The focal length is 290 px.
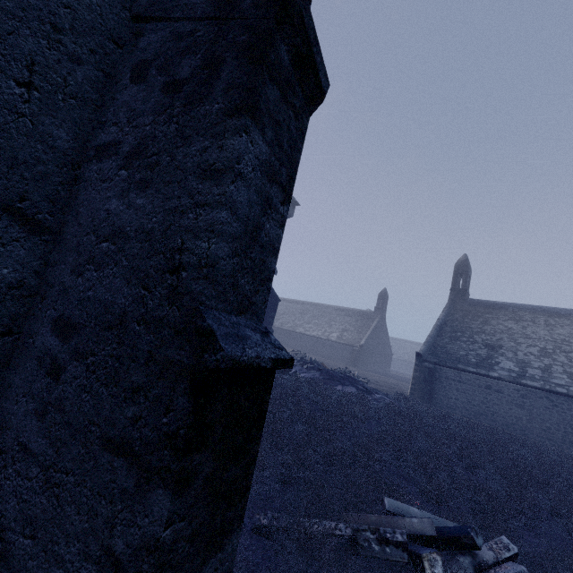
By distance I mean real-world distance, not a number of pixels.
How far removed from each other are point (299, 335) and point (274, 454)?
4213 cm

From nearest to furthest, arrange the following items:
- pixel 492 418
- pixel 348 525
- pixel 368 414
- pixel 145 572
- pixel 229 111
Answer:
pixel 145 572 < pixel 229 111 < pixel 348 525 < pixel 368 414 < pixel 492 418

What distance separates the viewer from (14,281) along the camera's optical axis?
58.7 inches

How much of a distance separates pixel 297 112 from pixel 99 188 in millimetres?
1246

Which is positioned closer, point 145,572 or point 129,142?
point 145,572

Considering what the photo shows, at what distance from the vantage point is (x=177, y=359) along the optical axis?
1.15m

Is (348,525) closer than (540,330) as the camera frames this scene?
Yes

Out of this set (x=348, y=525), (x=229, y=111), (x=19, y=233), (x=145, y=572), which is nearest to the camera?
(x=145, y=572)

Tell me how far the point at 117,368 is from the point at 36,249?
0.88 metres

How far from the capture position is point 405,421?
10242 millimetres

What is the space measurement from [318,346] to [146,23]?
43877 millimetres

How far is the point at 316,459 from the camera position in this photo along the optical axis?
5137mm

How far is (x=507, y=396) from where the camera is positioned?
1714 centimetres

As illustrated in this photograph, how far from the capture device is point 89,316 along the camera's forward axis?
1.37m

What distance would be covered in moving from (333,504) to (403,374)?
59.4 metres

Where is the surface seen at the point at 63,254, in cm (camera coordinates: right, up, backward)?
(-121, 17, -156)

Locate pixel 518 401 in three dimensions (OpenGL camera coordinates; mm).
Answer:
(13596, -6732, -16766)

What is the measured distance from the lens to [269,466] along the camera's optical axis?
429 cm

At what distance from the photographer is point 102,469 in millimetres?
1154

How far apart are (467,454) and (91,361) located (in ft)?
31.8

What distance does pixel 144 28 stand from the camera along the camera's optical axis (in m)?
1.74

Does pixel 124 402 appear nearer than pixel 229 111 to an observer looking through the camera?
Yes

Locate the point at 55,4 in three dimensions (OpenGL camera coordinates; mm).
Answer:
(-1220, 1485, -1511)
